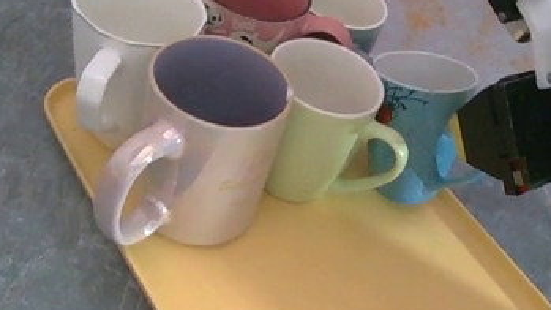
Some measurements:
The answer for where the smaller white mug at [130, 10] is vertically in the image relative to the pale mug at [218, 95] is up.
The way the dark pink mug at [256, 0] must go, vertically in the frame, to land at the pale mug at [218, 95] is down.
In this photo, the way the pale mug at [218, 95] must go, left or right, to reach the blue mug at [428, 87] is right.
